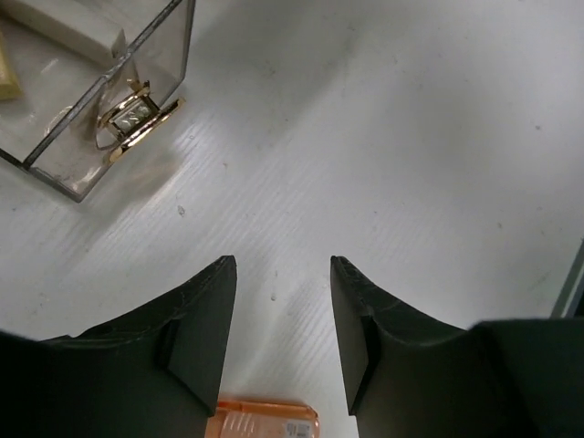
camera-to-point at (49,270) distance:
15.3 cm
the point at (507,111) observed depth:
25.9 cm
distance from the point at (313,337) to the point at (537,189):
20.2 cm
true distance the point at (264,200) to the point at (507,111):
19.9 cm
camera distance difference the point at (537,189) vs the point at (313,337):
7.1 cm
camera-to-point at (193,69) distance:
18.4 cm
camera depth of the point at (264,200):
18.9 cm
